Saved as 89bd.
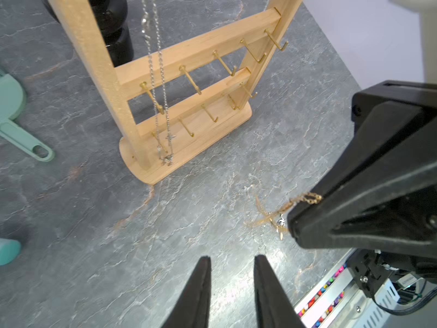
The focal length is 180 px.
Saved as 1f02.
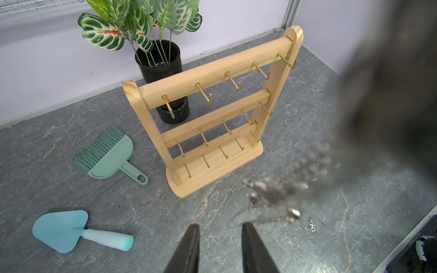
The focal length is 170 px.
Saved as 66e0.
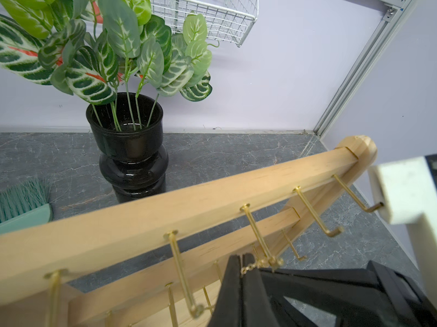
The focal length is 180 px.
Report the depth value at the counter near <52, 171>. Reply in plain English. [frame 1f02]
Measured from the camera, the counter near <52, 171> is 16.1 in away.
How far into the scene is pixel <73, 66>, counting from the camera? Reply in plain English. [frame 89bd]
The distance between the lens and pixel <73, 66> is 13.2 in.
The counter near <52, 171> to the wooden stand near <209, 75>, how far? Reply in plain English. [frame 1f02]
Measured point to point, the counter near <52, 171> and the wooden stand near <209, 75> are 18.5 in apart.
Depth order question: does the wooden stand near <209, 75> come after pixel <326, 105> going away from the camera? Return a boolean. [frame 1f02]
False
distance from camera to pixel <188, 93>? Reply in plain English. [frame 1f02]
The range from the camera to pixel <188, 93> is 7.9 in.
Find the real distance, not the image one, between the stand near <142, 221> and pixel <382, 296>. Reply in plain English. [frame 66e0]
The real-world distance between the stand near <142, 221> and pixel <382, 296> is approximately 5.0 in.
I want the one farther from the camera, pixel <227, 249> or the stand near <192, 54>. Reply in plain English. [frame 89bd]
Comparing how far pixel <227, 249> and the stand near <192, 54> are from the camera, the farther is pixel <227, 249>.
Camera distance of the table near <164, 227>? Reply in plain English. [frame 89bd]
The table near <164, 227> appears at a camera distance of 11.6 in.
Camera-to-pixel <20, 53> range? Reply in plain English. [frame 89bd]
Pixel <20, 53> lies at roughly 12.7 in from the camera.
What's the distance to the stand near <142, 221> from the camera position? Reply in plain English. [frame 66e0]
The distance between the camera and the stand near <142, 221> comes out to 3.2 in.
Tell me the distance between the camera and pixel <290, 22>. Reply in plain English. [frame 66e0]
Relative to the camera, pixel <290, 22> sits at a depth of 16.8 in.
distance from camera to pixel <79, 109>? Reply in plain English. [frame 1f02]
Along the camera's viewing axis, pixel <79, 109> is 19.7 in out.
